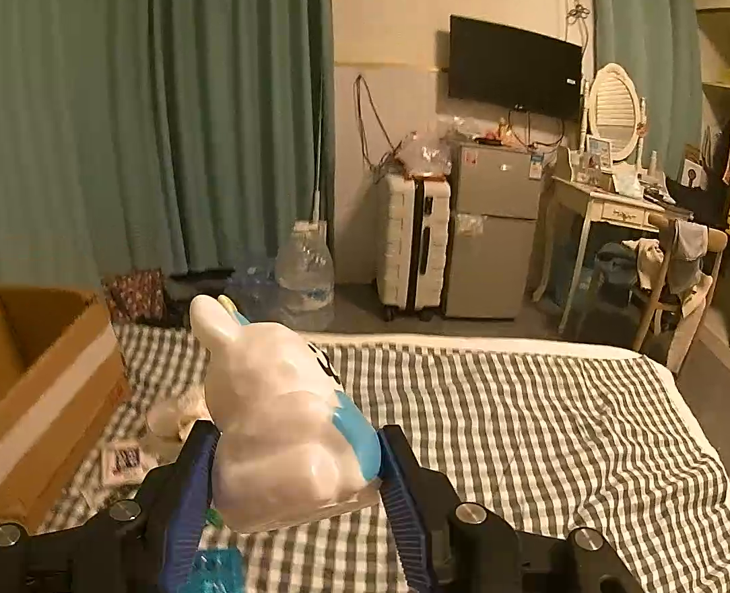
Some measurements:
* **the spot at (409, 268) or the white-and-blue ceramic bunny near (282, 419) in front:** the white-and-blue ceramic bunny near (282, 419)
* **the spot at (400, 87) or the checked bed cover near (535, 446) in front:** the checked bed cover near (535, 446)
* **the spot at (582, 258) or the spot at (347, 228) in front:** the spot at (582, 258)
